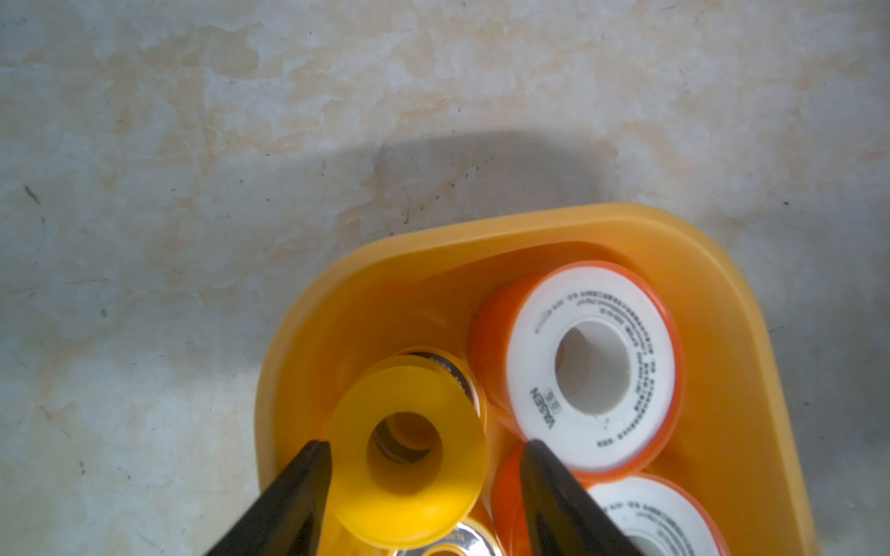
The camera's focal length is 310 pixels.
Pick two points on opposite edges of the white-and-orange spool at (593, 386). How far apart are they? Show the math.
Real size ~ 7.4 cm
Endpoints: (536, 276), (638, 470)
Apparent size = sqrt((638 - 536)**2 + (470 - 276)**2) = 219 px
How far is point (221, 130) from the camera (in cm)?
16.1
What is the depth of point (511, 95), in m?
0.18
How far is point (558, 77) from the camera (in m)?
0.18
